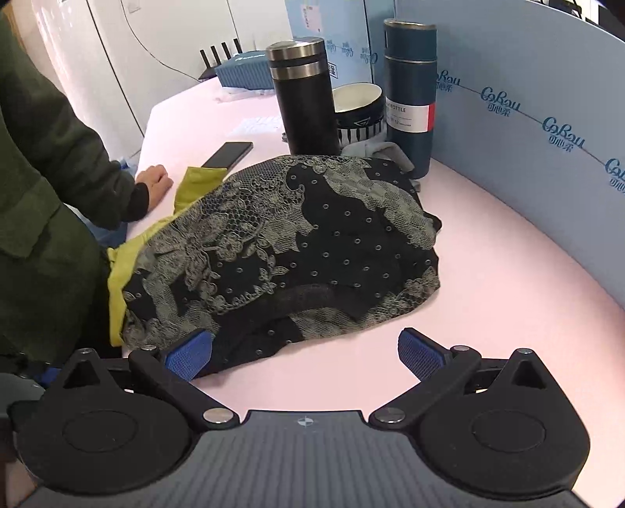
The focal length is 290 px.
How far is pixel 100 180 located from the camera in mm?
401

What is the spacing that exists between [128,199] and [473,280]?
1.857ft

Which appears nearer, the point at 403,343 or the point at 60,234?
the point at 403,343

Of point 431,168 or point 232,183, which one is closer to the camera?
point 232,183

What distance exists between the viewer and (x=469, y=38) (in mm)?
214

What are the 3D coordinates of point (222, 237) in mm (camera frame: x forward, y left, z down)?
(279, 82, -22)

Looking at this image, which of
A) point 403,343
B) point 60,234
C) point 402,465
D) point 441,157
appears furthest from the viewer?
point 441,157

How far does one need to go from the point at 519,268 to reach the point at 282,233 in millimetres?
276

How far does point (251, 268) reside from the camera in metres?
0.270

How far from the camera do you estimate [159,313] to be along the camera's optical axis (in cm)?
26.9

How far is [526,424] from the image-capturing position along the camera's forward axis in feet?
0.137

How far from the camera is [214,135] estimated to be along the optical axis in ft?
2.105

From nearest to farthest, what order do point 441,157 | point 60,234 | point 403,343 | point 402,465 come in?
point 402,465 → point 403,343 → point 60,234 → point 441,157

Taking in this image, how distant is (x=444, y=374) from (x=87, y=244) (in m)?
0.433

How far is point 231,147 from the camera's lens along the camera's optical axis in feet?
1.852

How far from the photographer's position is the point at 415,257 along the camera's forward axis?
0.281 m

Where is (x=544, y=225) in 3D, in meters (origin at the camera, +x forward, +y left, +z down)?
(0.280, -0.310, -0.045)

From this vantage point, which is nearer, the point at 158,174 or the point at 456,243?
the point at 456,243

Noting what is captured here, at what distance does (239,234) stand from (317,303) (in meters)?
0.100

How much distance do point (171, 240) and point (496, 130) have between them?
40.8 cm

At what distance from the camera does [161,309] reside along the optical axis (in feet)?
0.887

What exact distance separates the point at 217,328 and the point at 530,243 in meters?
0.382

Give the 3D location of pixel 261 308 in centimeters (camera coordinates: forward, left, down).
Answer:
(26.7, 4.1, 4.6)
